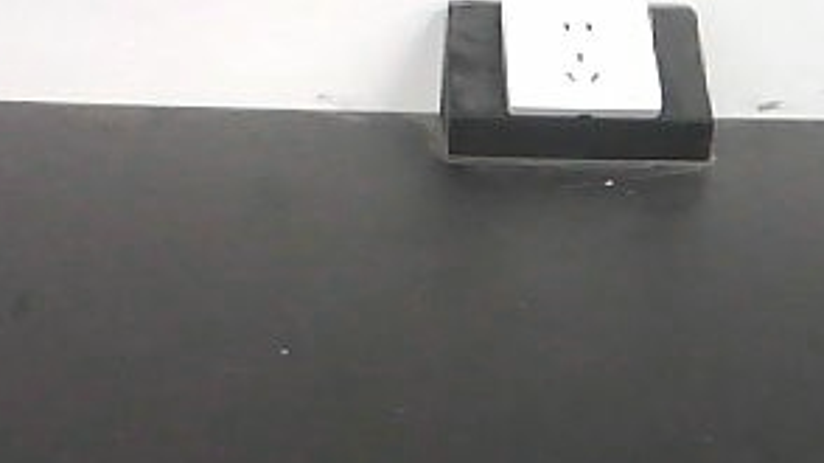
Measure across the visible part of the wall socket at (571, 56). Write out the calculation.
Real size ~ 8.5 cm
Opposite edges: (505, 56), (654, 56)
Size in pixels = 654 - 505 = 149 px
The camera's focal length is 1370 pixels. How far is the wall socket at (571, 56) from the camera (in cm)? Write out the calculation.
Depth = focal length * real size / size in pixels = 1370 * 8.5 / 149 = 78.2 cm
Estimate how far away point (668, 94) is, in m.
0.773
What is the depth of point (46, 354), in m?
0.527
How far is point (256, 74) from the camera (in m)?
0.837
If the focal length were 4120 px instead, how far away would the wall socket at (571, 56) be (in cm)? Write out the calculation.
Depth = focal length * real size / size in pixels = 4120 * 8.5 / 149 = 235.0 cm
